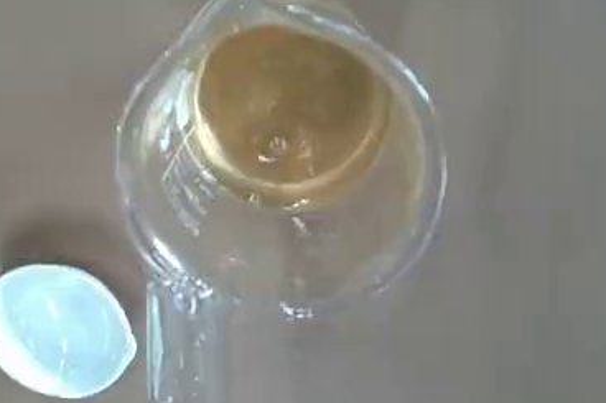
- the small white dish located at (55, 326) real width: 7 cm
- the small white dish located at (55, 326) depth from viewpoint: 28 cm
